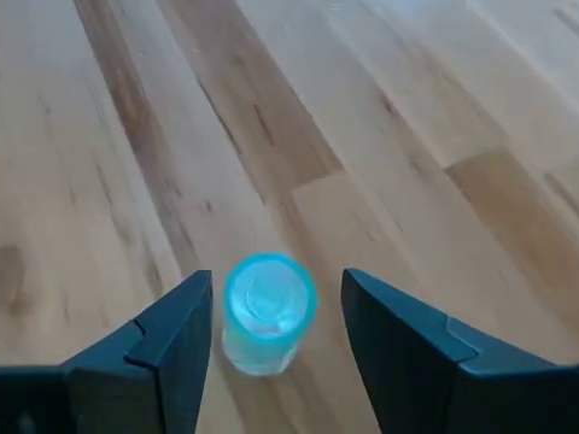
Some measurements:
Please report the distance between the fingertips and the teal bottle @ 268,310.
0.7 inches
